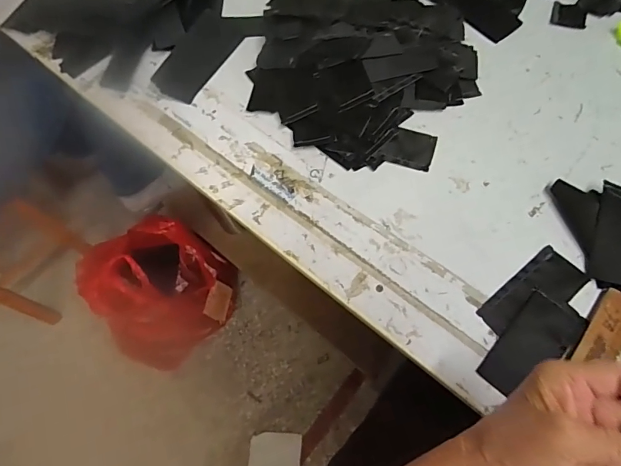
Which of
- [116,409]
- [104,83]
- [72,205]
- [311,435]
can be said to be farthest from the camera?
[72,205]

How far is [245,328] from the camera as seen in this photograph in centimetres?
120.5

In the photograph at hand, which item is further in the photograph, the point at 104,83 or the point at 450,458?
the point at 104,83

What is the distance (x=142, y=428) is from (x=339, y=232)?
97.8cm

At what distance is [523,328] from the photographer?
412mm

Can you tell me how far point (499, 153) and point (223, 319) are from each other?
867 millimetres

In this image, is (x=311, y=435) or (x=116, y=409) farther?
(x=116, y=409)

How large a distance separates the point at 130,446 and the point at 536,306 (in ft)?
3.677

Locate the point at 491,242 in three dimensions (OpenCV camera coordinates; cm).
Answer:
(20.8, 1.1, 46.6)

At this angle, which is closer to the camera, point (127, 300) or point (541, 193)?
point (541, 193)

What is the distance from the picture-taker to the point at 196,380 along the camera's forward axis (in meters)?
1.171

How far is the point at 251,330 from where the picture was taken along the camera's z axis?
120.3 cm

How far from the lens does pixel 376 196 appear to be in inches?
19.66

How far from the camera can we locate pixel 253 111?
56.5 centimetres

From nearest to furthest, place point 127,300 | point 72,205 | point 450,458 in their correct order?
point 450,458
point 127,300
point 72,205

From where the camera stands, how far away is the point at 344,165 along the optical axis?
51.6cm

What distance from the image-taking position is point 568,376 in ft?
0.838

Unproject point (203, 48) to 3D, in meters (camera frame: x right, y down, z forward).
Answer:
(-0.155, -0.268, 0.610)

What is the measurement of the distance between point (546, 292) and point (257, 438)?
88.9 centimetres

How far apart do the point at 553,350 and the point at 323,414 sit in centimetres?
79.8

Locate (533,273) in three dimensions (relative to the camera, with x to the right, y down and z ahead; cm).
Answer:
(24.0, 4.3, 43.7)

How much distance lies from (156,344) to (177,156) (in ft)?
2.144

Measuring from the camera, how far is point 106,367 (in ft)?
4.003
